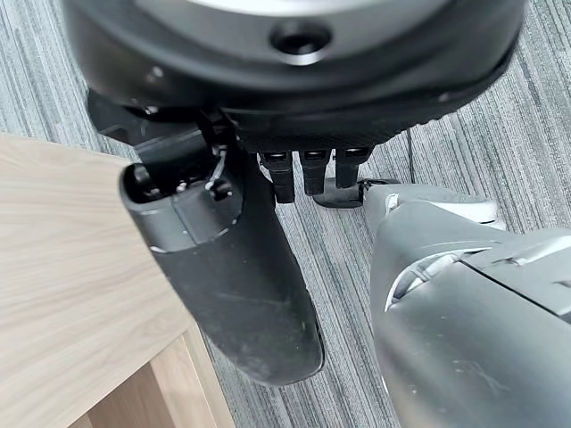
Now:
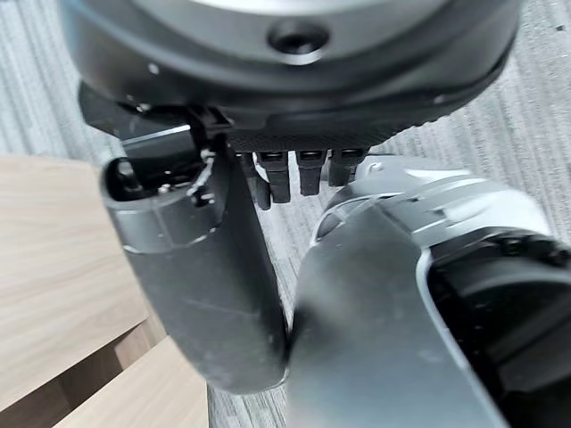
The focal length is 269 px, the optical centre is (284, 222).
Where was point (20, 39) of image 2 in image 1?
[48, 30]
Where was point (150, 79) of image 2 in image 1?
on the gripper
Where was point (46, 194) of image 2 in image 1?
[89, 191]
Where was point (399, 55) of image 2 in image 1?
on the gripper
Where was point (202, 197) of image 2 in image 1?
moved
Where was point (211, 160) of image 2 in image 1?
moved
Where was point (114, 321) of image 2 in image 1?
[160, 330]
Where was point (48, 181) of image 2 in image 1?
[90, 177]
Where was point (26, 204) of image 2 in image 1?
[70, 200]
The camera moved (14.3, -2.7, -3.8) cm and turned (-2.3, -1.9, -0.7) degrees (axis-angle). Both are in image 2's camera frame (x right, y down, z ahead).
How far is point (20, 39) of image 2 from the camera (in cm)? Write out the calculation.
Match in image 1: (48, 30)
Lens distortion: too large to triangulate
Estimated depth: about 69.5 cm
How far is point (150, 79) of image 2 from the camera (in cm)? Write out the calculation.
Match in image 1: it moves with the camera, so can't triangulate
Estimated depth: about 5.0 cm
